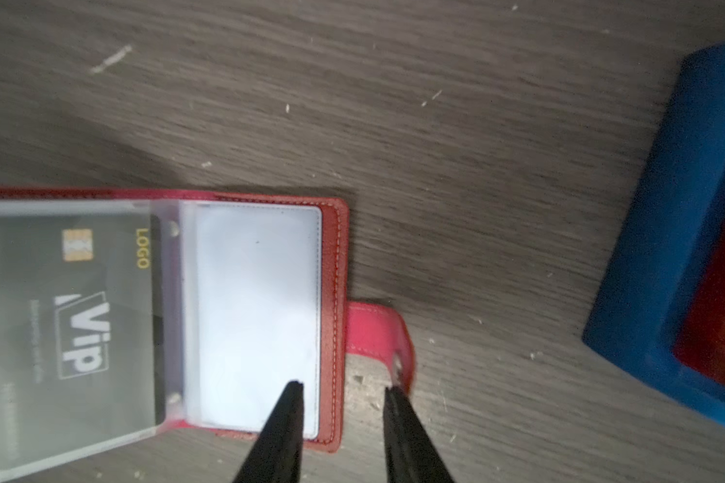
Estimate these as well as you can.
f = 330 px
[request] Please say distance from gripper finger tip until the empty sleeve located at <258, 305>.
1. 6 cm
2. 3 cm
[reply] 1.
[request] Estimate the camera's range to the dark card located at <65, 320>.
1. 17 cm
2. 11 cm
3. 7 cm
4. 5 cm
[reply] 2.
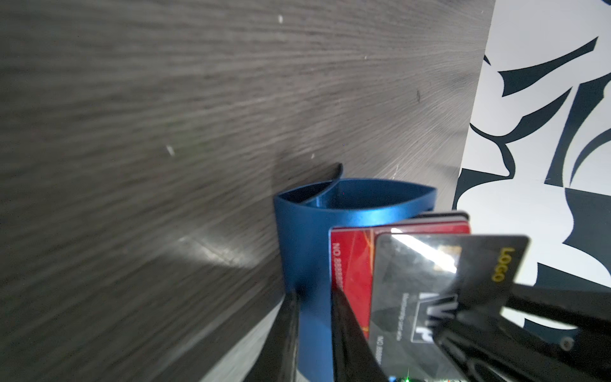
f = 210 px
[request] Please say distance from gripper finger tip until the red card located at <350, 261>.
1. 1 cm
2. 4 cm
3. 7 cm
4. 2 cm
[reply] 2.
